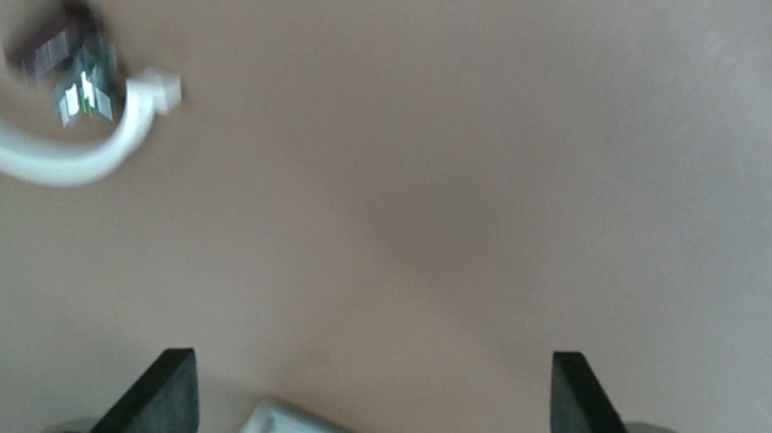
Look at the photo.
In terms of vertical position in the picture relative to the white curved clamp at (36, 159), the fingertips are further down.
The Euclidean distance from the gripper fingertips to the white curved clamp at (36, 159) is 37.6 centimeters.
